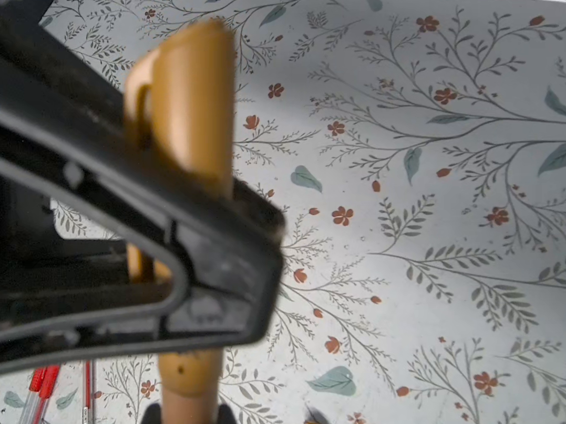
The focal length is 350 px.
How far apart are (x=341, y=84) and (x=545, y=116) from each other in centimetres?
15.6

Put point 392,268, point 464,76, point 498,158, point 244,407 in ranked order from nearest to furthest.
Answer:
point 244,407 → point 392,268 → point 498,158 → point 464,76

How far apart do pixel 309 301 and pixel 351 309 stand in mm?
32

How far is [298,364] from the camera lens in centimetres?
28.7

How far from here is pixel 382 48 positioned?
0.38 metres

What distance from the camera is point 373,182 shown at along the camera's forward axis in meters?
0.33

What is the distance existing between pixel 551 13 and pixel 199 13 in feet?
1.10

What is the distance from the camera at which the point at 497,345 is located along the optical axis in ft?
0.94

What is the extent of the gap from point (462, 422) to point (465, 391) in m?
0.02

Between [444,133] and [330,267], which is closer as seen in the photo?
[330,267]

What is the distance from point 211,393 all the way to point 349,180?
0.29m

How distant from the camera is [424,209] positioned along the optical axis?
0.32m

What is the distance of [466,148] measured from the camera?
13.31 inches

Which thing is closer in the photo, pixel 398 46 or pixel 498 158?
pixel 498 158

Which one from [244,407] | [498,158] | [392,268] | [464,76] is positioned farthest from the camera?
[464,76]

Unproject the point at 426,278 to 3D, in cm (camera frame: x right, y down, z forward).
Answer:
(10.4, 4.8, 30.4)

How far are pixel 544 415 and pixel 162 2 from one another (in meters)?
0.52

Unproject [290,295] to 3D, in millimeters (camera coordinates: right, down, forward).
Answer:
(3, 66, 306)

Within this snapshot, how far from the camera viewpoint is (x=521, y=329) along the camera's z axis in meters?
0.29

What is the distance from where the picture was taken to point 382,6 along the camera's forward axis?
399mm

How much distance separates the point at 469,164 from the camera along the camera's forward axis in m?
0.33

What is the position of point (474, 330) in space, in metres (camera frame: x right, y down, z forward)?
(0.130, 0.079, 0.290)
